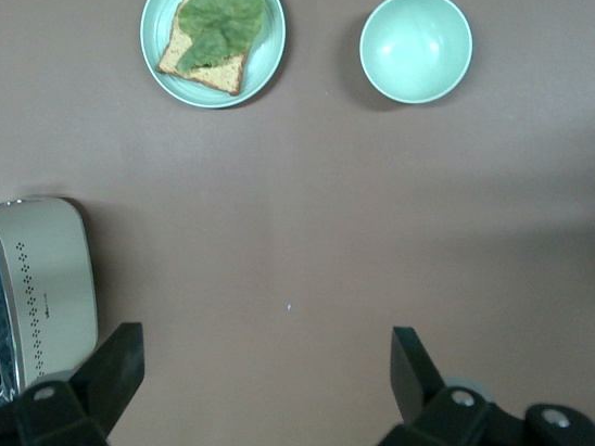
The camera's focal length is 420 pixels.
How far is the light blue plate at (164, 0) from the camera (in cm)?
57.5
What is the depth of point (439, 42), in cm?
54.0
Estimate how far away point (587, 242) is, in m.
0.570
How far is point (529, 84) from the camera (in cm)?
55.7
